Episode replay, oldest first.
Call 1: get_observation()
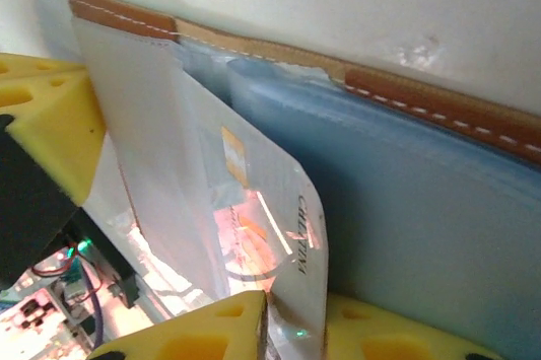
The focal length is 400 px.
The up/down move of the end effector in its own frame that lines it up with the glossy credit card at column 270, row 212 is 1.1 inches up.
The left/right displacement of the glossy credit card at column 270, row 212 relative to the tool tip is 0.2 inches left.
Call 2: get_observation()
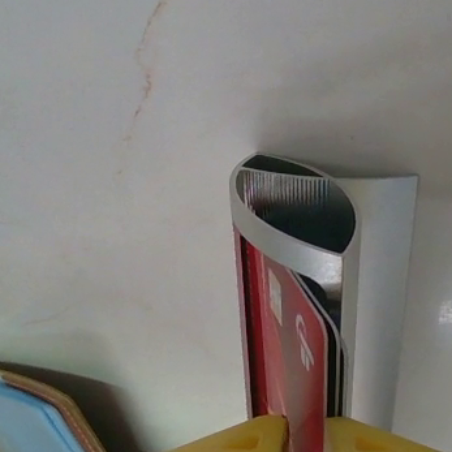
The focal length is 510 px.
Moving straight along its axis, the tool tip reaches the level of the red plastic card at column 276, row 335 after 0.9 inches.
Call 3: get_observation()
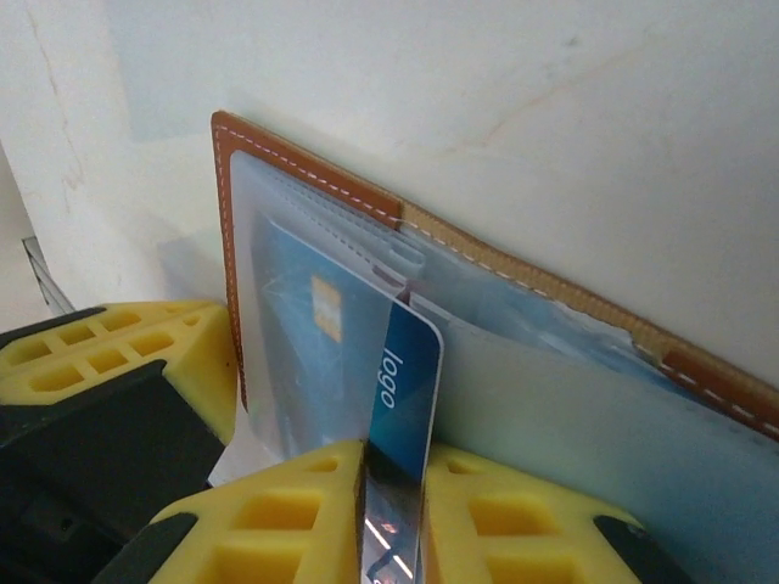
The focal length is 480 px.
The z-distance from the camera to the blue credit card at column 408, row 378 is 3.3 inches.
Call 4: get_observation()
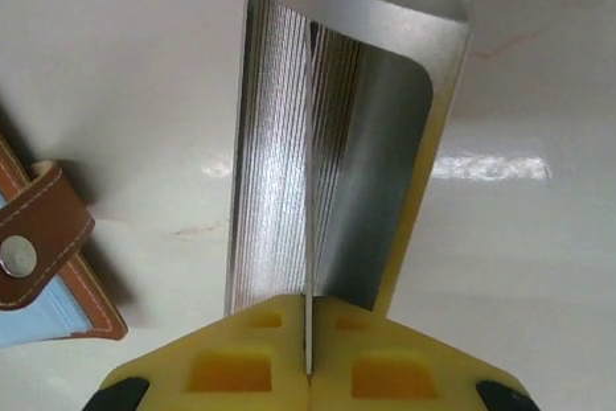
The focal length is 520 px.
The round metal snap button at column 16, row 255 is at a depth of 4.7 inches.
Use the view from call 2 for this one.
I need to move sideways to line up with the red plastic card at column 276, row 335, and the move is 0.3 inches left.
